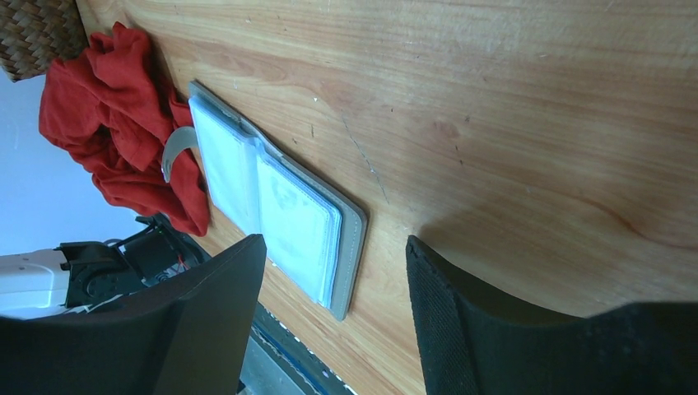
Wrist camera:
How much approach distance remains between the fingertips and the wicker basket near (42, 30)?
about 26.1 centimetres

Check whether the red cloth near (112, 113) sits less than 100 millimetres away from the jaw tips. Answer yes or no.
no

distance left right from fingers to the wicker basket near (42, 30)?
29.0 centimetres to the left

